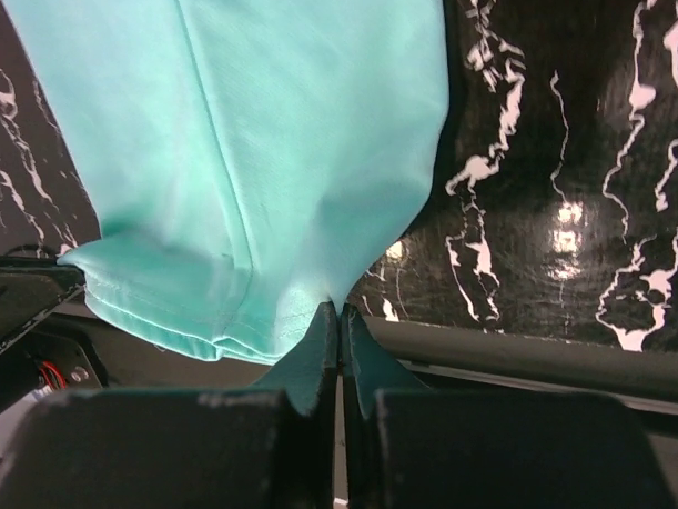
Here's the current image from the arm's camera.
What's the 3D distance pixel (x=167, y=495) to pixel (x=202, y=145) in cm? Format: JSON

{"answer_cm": 20.1}

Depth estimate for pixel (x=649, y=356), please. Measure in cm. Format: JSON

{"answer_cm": 17.8}

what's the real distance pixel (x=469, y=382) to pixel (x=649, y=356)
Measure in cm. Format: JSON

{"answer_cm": 8.1}

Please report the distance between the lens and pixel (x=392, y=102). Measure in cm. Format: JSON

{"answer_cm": 16.7}

